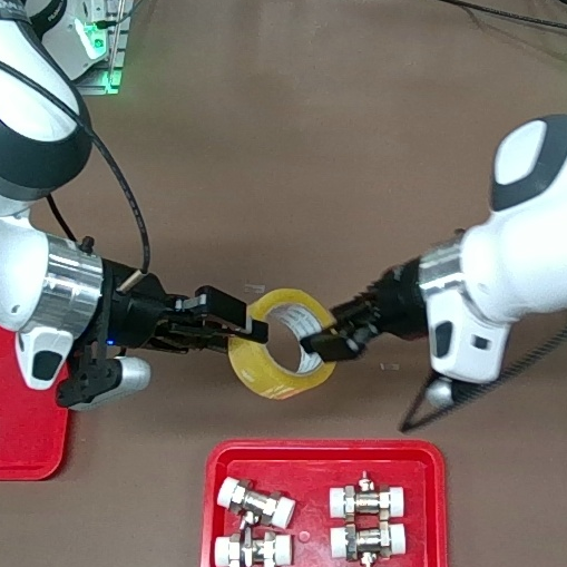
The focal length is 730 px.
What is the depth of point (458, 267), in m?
0.60
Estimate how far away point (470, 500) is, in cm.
104.3
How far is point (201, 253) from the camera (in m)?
1.17
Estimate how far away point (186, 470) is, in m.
1.05
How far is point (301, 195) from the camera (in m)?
1.21
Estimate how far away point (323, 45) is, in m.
1.29
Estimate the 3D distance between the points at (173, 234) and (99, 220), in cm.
12.4
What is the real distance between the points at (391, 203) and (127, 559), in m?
0.68
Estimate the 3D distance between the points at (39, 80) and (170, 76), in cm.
81.0
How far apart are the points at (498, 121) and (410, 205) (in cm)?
22.3
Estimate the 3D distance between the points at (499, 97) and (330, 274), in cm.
44.3
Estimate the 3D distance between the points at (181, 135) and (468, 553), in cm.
82.2
